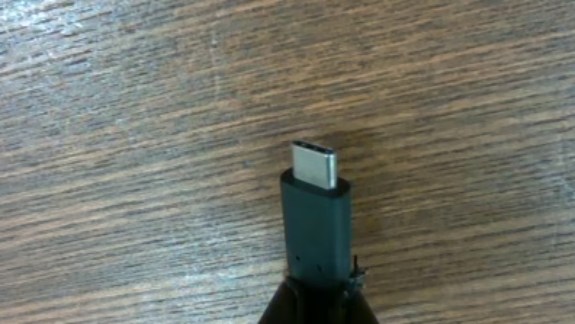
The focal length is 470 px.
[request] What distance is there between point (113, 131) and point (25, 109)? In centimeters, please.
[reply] 1.6 centimeters.
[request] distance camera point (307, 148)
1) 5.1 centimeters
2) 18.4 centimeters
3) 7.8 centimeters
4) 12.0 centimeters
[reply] 3
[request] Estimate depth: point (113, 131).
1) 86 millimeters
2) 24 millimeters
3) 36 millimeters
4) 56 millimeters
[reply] 1
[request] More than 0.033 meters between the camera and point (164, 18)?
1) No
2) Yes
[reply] 2
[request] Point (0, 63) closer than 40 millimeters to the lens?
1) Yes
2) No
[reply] 2
